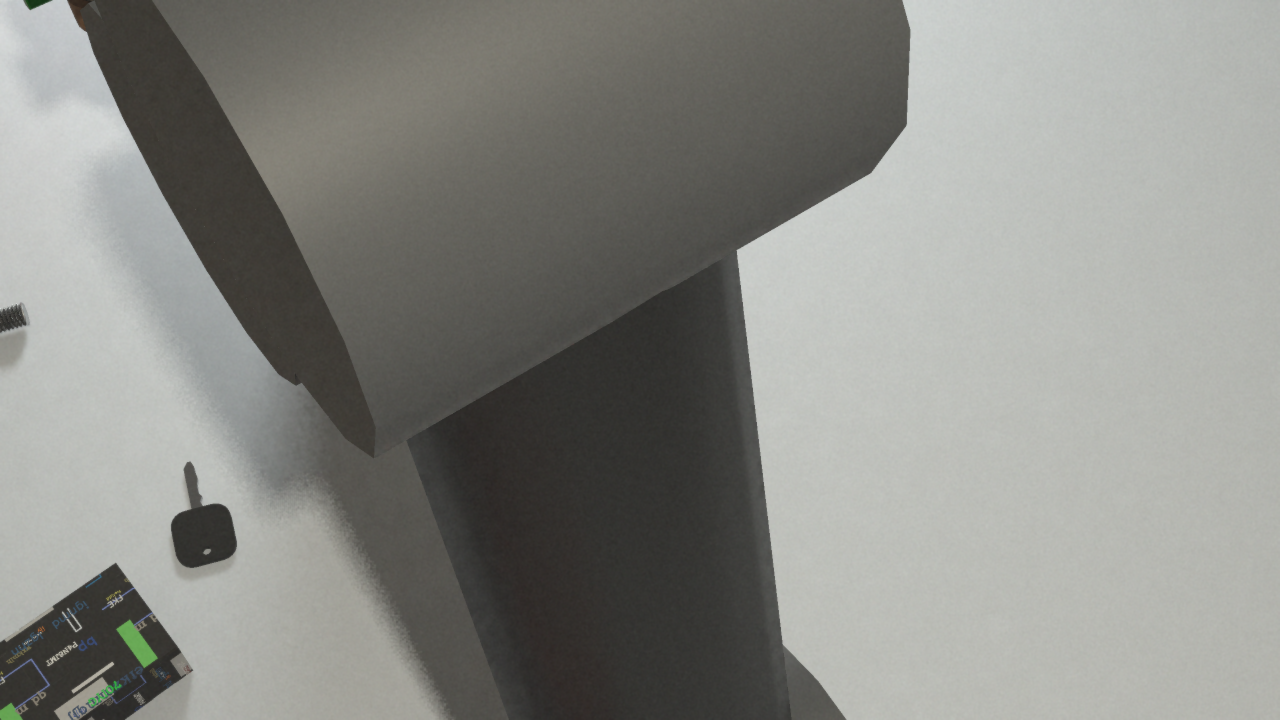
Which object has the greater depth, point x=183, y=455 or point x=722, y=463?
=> The farther one is point x=183, y=455.
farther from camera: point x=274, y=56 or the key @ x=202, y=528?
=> The key @ x=202, y=528, it's more distant.
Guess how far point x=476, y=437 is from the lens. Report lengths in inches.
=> Depth: 14.4 in.
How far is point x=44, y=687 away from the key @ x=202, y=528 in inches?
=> About 4.0 in.
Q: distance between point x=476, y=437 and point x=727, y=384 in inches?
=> Approximately 2.3 in.
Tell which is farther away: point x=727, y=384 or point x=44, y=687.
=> Point x=44, y=687 is the farther one.
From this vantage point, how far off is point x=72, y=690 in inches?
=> The depth is 29.0 in.
